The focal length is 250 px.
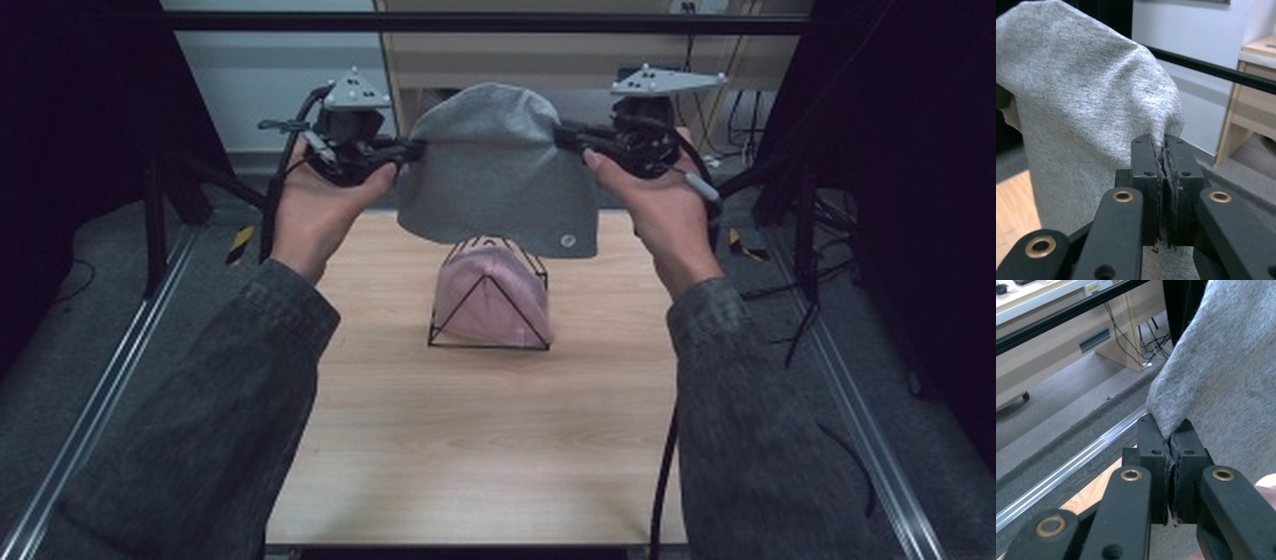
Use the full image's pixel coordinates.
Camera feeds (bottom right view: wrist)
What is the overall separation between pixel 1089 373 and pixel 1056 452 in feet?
2.410

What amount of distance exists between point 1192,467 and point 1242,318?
0.072 metres

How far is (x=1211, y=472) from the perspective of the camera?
0.240 feet

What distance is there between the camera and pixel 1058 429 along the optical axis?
153.0 cm

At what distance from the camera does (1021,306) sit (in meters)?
1.102

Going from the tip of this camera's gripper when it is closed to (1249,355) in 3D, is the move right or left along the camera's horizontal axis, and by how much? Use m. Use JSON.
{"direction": "right", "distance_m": 0.049}

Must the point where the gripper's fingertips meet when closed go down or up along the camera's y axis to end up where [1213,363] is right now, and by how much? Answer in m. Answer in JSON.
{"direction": "up", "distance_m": 0.030}

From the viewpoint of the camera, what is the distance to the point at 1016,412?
68.09 inches

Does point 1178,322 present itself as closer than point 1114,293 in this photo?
No

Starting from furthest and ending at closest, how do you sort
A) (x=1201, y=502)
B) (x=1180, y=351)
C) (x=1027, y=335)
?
1. (x=1027, y=335)
2. (x=1180, y=351)
3. (x=1201, y=502)

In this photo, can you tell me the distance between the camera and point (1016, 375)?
4.138ft

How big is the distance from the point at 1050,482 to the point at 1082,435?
319mm

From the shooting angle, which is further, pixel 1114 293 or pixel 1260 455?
pixel 1114 293

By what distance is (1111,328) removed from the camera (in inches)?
59.43

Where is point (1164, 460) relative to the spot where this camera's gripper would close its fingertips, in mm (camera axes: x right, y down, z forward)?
(0, 6, -31)

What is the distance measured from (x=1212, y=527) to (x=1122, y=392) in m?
1.621

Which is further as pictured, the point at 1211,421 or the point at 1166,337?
the point at 1166,337

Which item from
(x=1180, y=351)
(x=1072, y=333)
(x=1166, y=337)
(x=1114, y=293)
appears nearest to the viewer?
(x=1180, y=351)

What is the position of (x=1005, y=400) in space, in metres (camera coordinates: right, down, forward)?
(-0.663, -0.098, 1.284)

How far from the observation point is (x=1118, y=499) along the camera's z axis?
62 mm

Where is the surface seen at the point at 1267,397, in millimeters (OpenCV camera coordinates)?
(84, -15, 161)

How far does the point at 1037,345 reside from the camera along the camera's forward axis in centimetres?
126.6

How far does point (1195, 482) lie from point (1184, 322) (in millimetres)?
1491

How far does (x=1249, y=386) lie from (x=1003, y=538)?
1291mm

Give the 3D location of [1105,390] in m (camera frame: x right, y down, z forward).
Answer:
(-0.210, -0.203, 1.727)

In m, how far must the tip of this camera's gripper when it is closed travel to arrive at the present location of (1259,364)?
0.084

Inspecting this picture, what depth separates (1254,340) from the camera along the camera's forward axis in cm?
12.3
